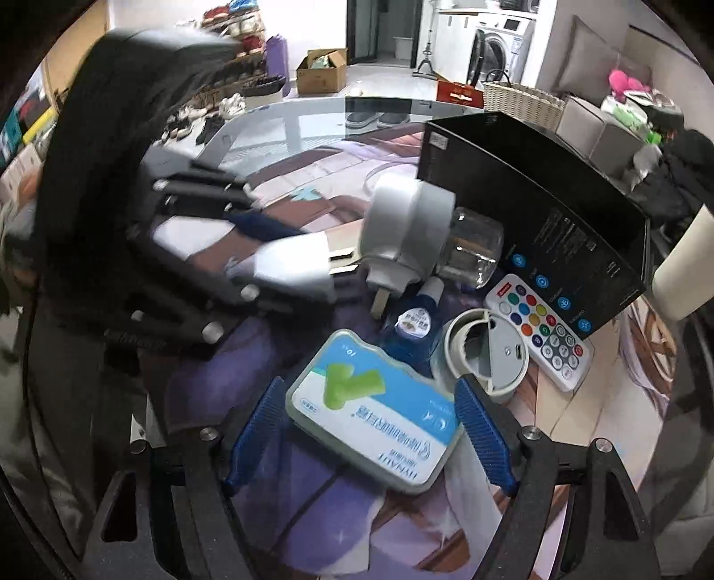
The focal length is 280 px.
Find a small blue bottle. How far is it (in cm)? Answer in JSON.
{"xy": [413, 328], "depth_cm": 13.6}
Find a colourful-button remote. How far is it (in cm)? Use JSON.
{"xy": [542, 328], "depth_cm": 15.0}
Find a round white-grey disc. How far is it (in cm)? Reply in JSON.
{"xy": [491, 357], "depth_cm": 12.9}
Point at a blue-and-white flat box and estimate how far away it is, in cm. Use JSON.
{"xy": [373, 408], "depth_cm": 11.5}
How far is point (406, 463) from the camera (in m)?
0.103
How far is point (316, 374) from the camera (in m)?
0.123
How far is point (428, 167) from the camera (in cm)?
17.7
